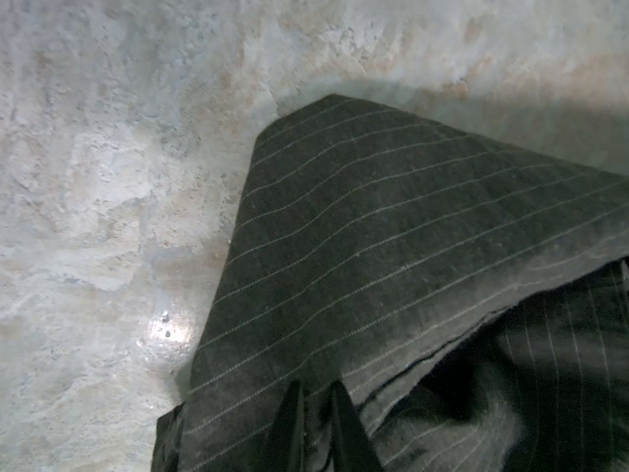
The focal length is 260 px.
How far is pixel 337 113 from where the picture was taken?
0.138 meters

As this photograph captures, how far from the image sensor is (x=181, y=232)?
14.4 centimetres

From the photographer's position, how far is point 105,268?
14.1 centimetres

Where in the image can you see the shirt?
(394,224)

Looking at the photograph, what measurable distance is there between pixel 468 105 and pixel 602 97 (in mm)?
103

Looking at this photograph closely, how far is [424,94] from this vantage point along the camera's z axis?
0.153 meters

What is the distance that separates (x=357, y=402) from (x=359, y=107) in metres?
0.126

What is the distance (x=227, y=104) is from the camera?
13.4 cm

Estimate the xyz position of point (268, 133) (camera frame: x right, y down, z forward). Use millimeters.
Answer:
(-24, -50, 140)

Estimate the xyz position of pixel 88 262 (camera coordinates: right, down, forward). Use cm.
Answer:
(-11.8, 1.3, 13.9)

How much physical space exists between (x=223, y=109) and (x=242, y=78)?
0.055 feet

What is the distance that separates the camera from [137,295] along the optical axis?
0.148 meters

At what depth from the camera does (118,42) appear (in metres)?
0.120

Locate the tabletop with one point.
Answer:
(67, 205)

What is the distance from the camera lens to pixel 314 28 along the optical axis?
0.437ft

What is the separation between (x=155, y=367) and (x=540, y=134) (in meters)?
0.283

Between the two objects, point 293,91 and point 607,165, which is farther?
point 607,165

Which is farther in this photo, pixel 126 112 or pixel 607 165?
pixel 607 165

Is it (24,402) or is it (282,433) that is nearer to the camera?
(282,433)
